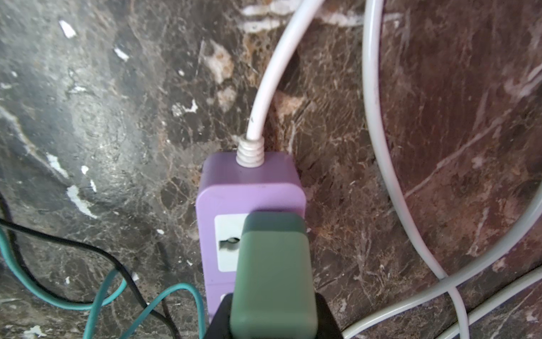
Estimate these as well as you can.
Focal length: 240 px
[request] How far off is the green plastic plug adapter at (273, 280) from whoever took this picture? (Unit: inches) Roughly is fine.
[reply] 3 inches
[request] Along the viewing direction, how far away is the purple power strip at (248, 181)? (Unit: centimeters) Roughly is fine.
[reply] 10 centimeters
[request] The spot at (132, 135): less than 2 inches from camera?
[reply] No
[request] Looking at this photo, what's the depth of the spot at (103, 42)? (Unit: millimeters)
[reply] 98 millimeters
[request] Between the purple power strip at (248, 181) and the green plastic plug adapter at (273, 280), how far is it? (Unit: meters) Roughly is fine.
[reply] 0.04 meters
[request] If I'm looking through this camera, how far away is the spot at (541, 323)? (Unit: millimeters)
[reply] 252 millimeters
